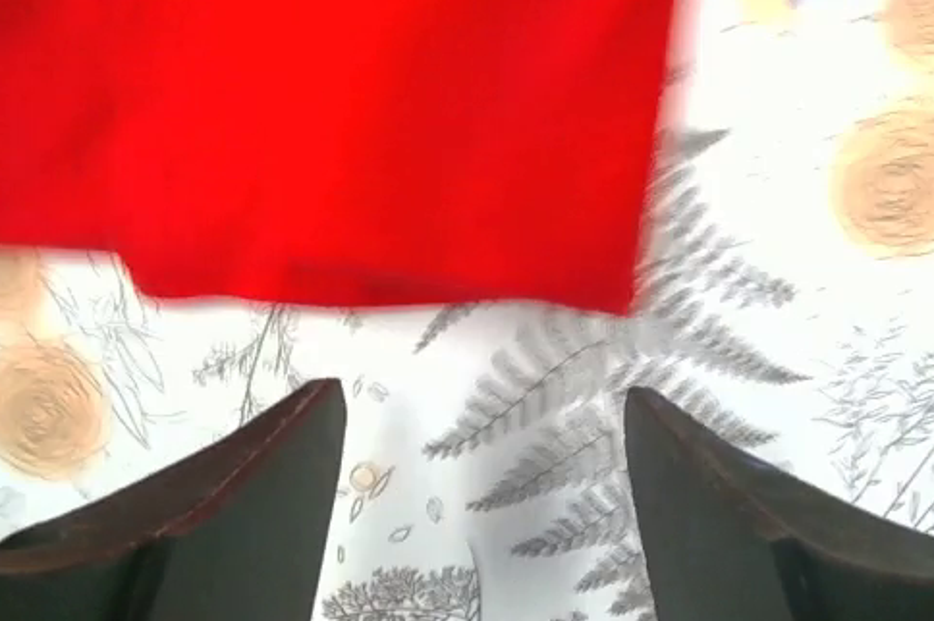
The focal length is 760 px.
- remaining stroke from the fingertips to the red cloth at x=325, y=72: 3.2 in.
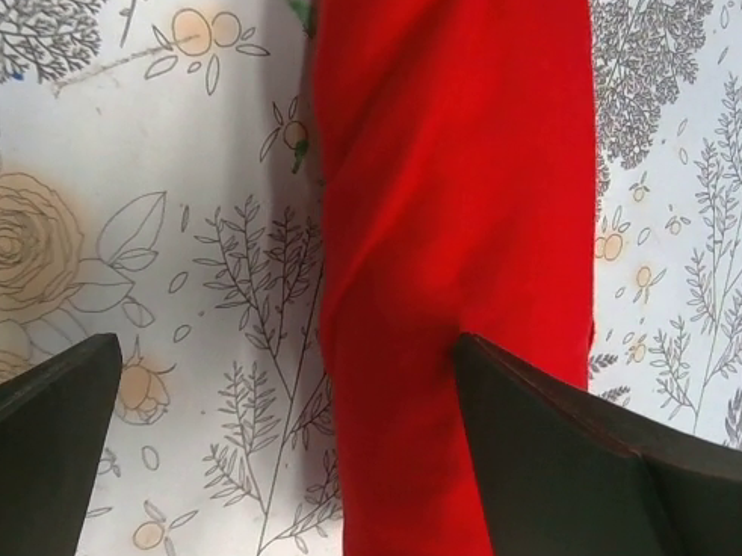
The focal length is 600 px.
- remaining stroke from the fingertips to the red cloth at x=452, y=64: 1.9 in.
